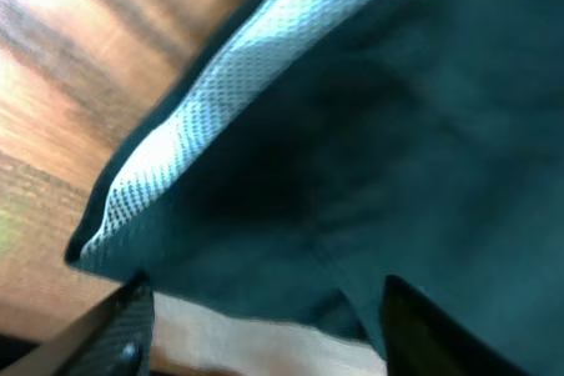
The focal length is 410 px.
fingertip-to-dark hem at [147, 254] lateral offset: Left 3.6 cm
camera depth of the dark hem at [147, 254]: 12.2 cm
